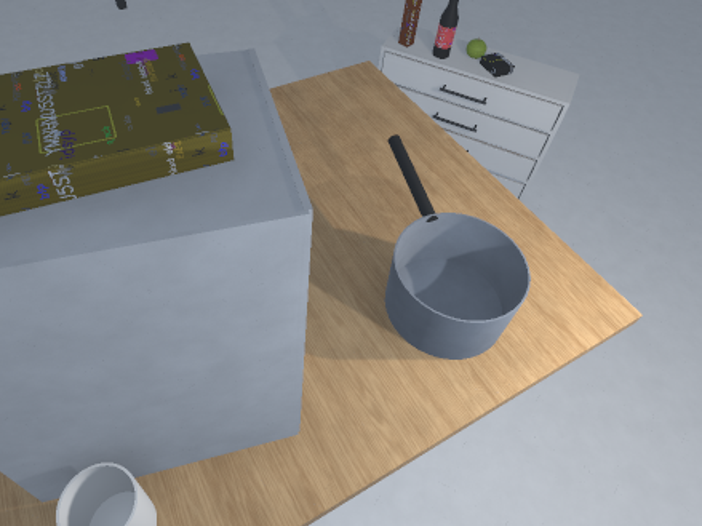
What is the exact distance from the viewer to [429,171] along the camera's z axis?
1.07m

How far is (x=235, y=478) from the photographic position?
0.70 meters

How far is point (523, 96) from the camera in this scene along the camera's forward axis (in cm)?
175.5

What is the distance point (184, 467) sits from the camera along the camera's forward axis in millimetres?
697

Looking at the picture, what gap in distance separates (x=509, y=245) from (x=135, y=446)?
0.59 m

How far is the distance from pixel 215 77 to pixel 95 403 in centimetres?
32.6

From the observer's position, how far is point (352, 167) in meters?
1.06

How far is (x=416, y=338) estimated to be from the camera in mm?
813

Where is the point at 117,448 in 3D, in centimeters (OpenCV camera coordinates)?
(-26.1, 20.6, 59.5)

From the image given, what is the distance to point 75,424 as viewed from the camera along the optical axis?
1.707ft

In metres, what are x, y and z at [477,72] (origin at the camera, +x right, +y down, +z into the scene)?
(0.431, -0.652, 1.787)

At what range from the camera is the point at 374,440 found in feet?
2.44

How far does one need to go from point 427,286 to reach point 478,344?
141mm

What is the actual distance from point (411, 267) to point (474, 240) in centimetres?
11.4
